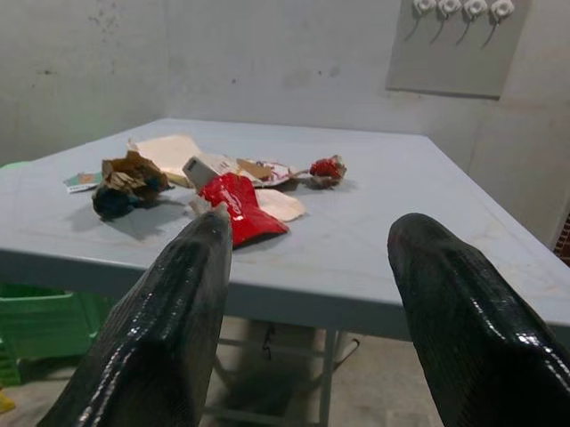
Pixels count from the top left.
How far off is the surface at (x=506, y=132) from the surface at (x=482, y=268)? 1073 mm
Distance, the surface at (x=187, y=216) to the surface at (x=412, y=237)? 379 mm
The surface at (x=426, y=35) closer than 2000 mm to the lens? yes
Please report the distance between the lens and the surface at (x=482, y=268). 69 mm
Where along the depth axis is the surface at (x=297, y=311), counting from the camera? 324 mm
